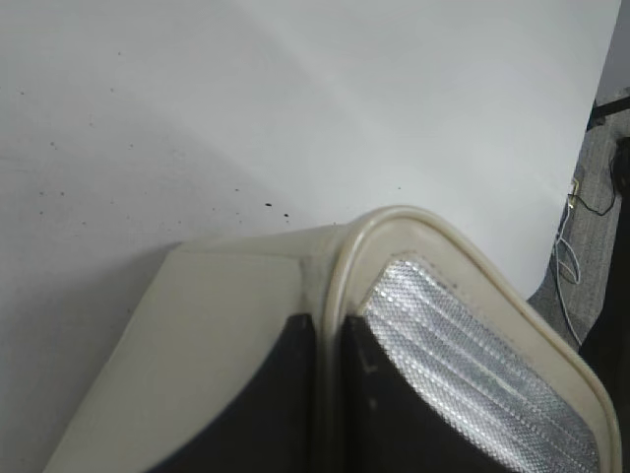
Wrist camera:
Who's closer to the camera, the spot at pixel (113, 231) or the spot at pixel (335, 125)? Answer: spot at pixel (113, 231)
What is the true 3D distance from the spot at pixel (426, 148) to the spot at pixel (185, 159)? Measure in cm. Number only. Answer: 18.1
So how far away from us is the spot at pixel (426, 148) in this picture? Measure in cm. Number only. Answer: 36.0
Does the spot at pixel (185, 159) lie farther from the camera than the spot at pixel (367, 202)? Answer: Nope
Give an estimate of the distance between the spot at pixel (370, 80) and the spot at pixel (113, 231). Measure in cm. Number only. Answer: 19.9
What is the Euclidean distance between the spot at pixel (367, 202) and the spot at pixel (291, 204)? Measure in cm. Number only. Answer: 5.8
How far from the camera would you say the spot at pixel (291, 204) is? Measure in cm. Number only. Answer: 29.6
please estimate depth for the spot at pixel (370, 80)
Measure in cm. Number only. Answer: 34.1
